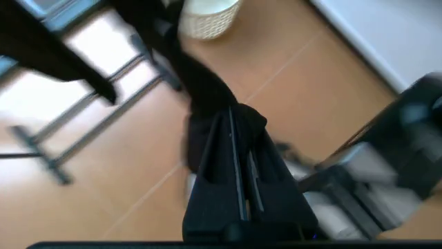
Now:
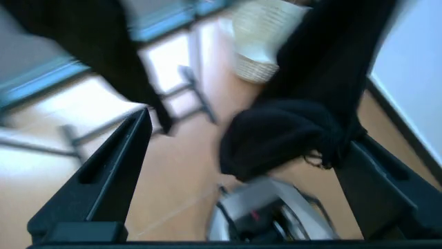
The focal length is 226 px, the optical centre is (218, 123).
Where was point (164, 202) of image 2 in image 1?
[141, 179]
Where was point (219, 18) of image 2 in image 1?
out of view
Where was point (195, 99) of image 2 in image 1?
[151, 68]
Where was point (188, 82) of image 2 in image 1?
[139, 52]
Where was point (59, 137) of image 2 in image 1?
[11, 138]
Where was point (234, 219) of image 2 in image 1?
hidden
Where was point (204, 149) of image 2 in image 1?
[171, 119]
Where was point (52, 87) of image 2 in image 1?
out of view
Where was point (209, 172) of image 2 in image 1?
[181, 141]
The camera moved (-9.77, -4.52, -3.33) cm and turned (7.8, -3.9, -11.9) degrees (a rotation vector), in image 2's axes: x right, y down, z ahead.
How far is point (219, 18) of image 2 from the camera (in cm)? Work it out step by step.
In image 1: out of view, so can't triangulate
Depth: about 142.2 cm
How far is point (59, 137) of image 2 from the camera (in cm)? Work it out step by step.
In image 1: (11, 138)
Lens distortion: small
Corrected for the turn = (11, 138) rotated by (-7.8, 3.9, 11.9) degrees = (35, 128)
Shift in x = 35 - 59 = -24 px
Pixels from centre = 35 - 218 = -183 px
Depth = (focal length * move right - pixels from centre * move ahead) / shift = (226 * (-9.77) - (-183) * (-3.33)) / (-24) = (-2208.02 - 609.39) / (-24) = -2817.41 / (-24) = 117.4 cm
